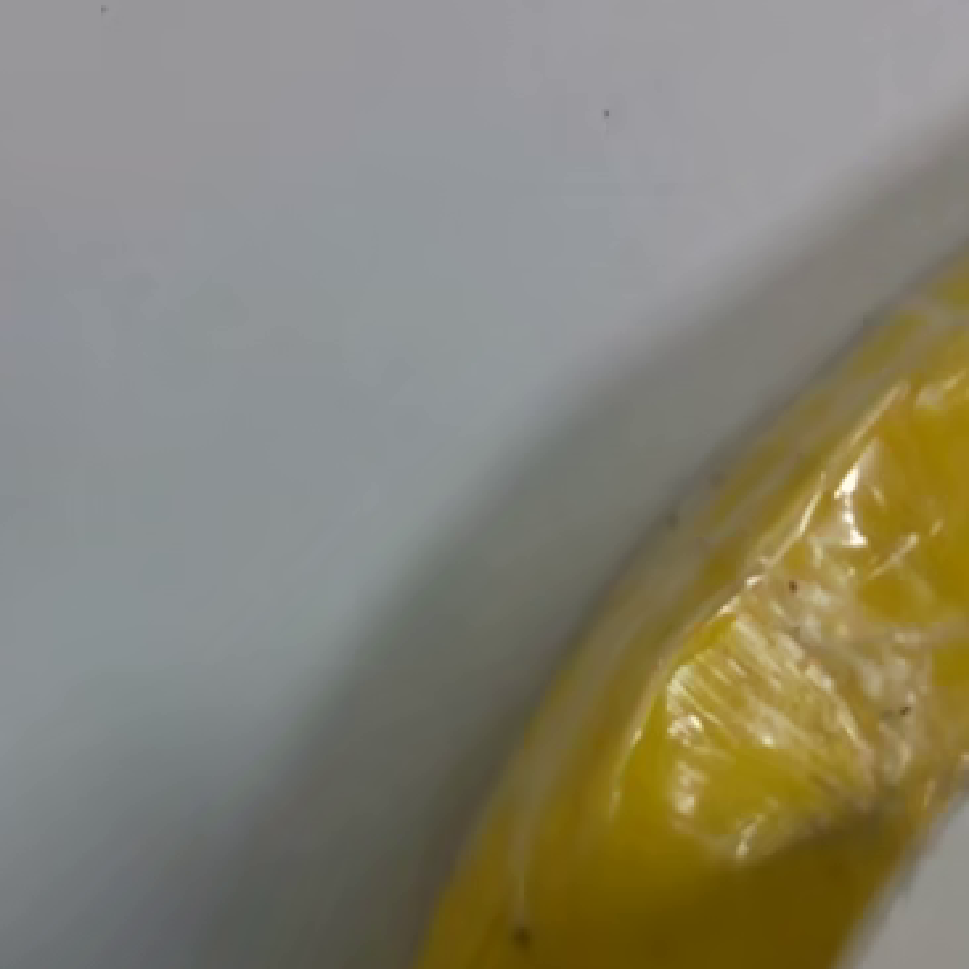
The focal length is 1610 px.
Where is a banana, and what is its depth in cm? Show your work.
Location: (951, 528)
Edges: (633, 568), (960, 798)
Size in pixels = √((960 - 633)² + (798 - 568)²) = 400 px
Physical size ≈ 3.5 cm
Depth = focal length × physical size / size in pixels = 1610 × 3.5 / 400 = 14.1 cm
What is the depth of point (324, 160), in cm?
15.5
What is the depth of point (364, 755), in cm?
15.9
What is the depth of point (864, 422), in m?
0.13
